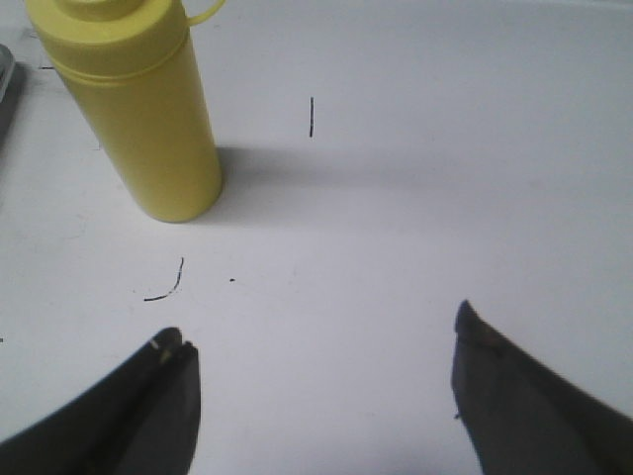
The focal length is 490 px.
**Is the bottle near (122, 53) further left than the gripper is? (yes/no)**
yes

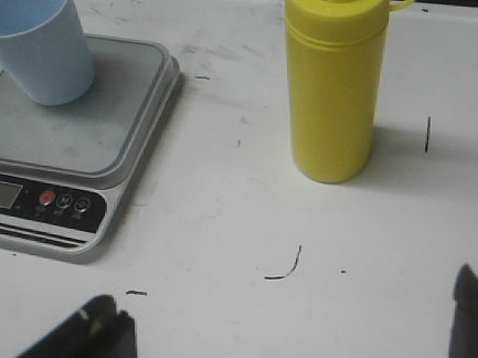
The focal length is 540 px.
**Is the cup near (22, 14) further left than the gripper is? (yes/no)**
yes

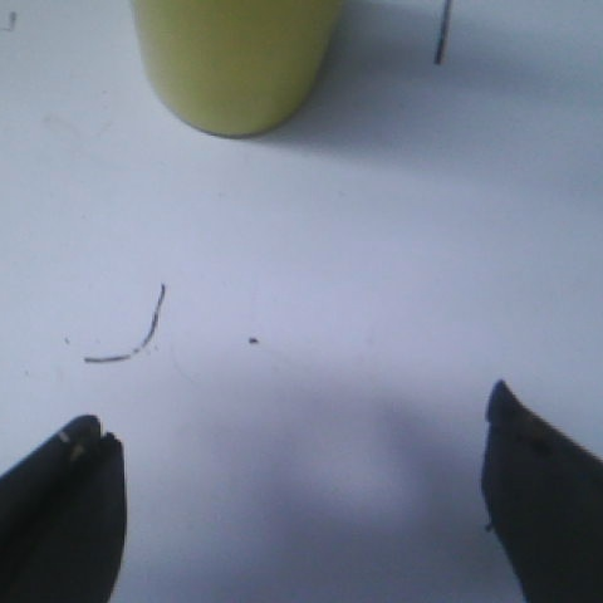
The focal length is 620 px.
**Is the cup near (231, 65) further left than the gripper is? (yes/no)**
yes

